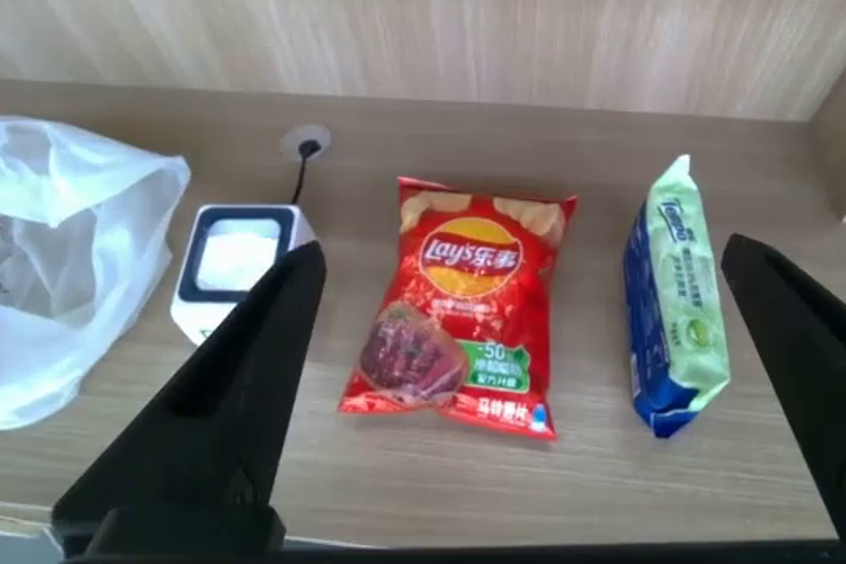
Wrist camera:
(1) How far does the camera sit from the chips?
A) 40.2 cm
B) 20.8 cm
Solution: A)
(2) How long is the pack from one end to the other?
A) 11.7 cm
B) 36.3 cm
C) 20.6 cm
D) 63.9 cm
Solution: C)
